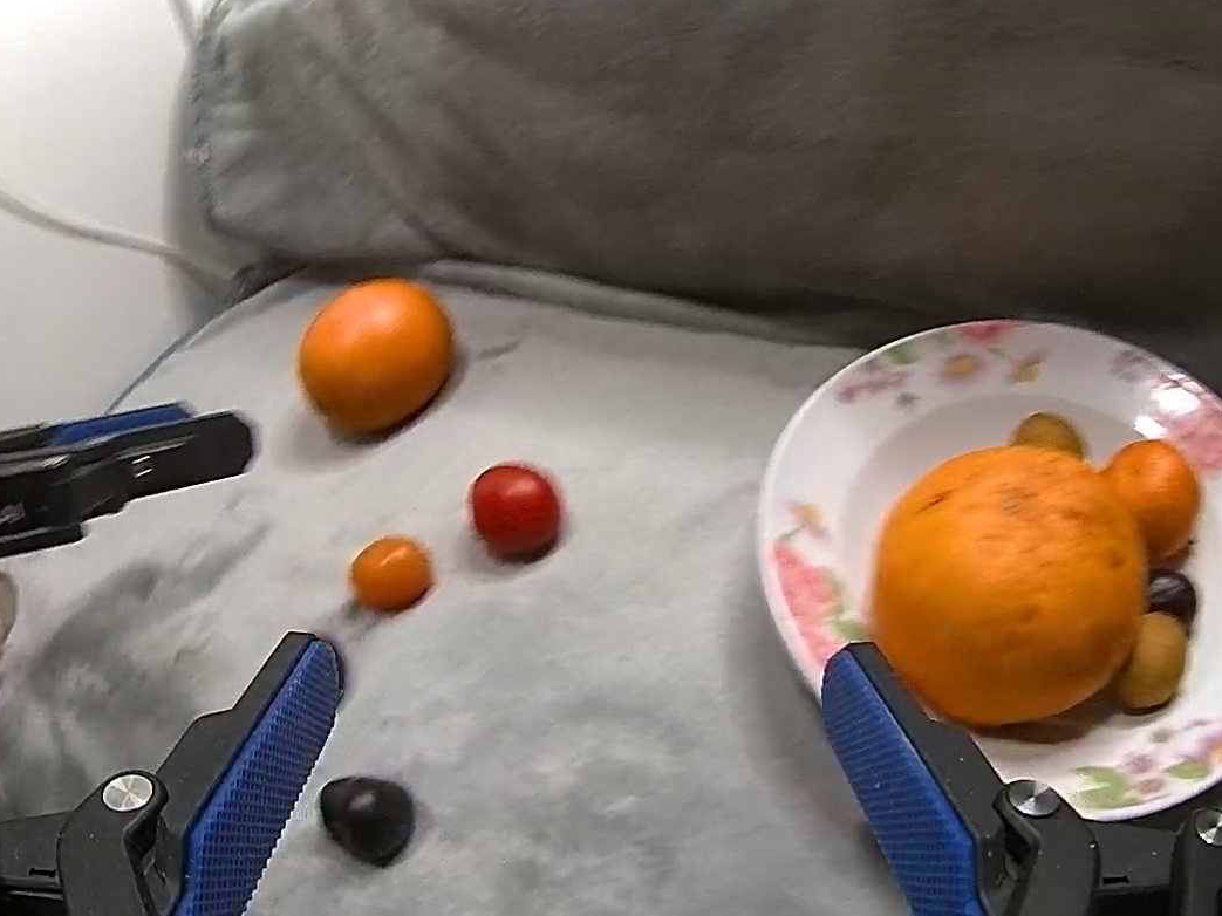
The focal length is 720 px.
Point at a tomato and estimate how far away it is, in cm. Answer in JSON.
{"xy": [513, 500], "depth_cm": 23.5}
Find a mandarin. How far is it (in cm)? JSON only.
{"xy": [1009, 558], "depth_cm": 13.2}
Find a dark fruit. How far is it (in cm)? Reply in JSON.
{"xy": [364, 812], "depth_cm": 16.6}
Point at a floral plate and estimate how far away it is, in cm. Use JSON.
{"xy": [936, 395], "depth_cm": 22.7}
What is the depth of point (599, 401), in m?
0.297
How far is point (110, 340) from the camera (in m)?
0.410
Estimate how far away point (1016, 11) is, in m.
0.160
